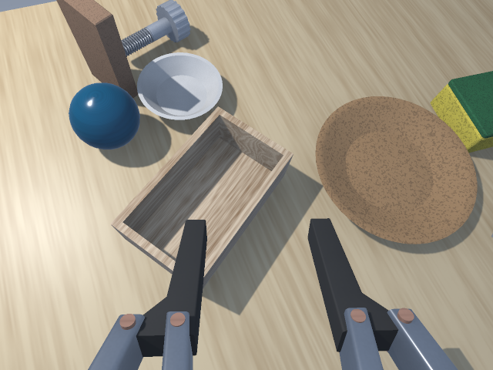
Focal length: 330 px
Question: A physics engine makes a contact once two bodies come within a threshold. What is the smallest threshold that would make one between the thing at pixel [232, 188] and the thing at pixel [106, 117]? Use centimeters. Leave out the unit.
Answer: 4.8

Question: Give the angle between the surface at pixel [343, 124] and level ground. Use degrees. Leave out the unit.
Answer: 26

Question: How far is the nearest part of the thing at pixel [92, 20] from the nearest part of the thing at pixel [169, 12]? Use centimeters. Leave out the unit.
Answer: 1.6

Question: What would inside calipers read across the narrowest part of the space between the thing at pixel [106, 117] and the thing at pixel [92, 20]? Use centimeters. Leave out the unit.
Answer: 0.8

